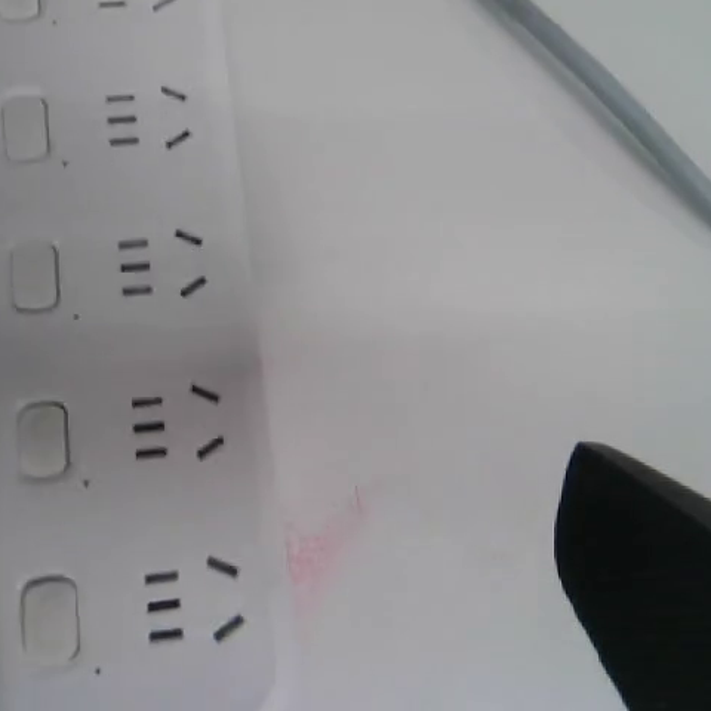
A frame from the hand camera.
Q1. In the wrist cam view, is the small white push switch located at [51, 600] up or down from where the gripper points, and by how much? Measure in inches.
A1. down 1.9 inches

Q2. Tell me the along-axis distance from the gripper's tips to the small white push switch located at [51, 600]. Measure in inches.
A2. ~1.6 inches

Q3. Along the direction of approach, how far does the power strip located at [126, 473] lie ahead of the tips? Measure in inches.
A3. ~2.2 inches

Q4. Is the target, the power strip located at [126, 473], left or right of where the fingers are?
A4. left

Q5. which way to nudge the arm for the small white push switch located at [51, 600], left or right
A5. left

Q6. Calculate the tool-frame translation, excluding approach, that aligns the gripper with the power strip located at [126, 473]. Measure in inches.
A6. left 1.2 inches; down 0.9 inches

